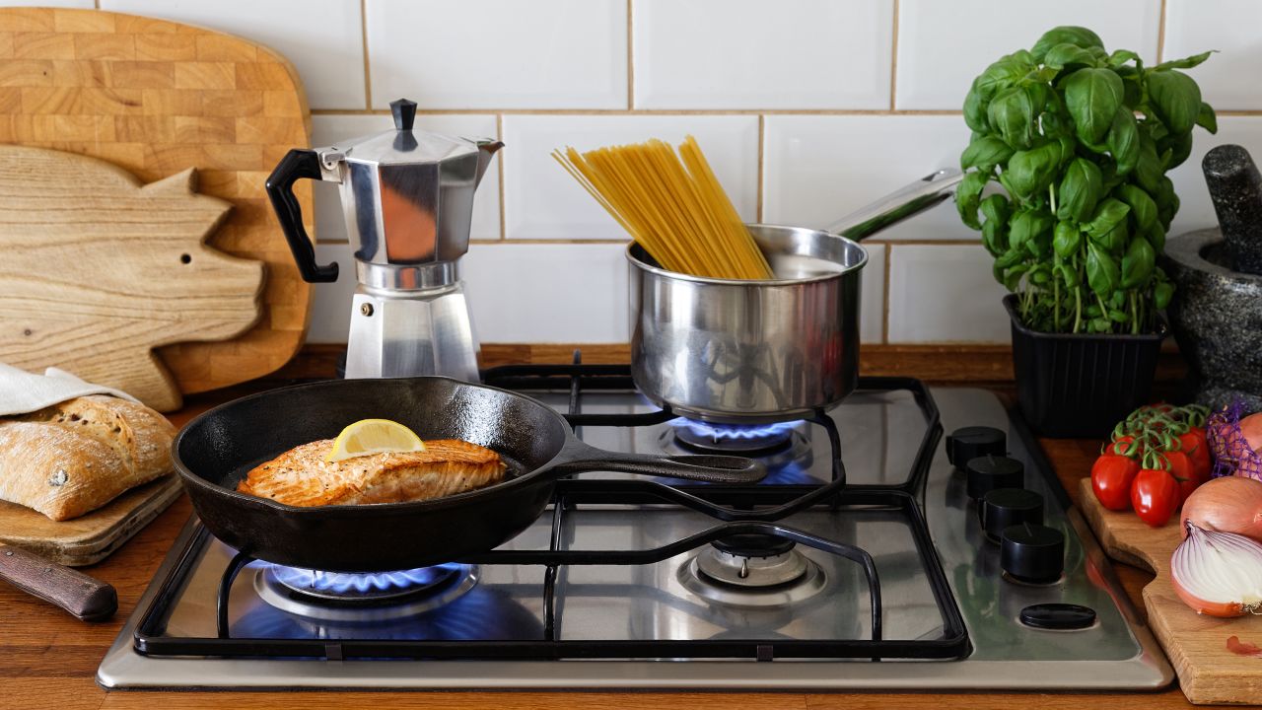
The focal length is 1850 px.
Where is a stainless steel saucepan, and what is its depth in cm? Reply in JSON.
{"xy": [765, 319], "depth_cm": 129.5}
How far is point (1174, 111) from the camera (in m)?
1.330
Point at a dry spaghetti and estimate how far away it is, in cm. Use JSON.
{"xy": [669, 206], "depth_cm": 138.4}
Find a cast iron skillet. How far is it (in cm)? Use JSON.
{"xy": [399, 525], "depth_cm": 110.4}
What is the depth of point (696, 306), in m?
1.304
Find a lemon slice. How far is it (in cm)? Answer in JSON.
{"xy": [374, 440], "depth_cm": 120.8}
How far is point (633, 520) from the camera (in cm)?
129.6
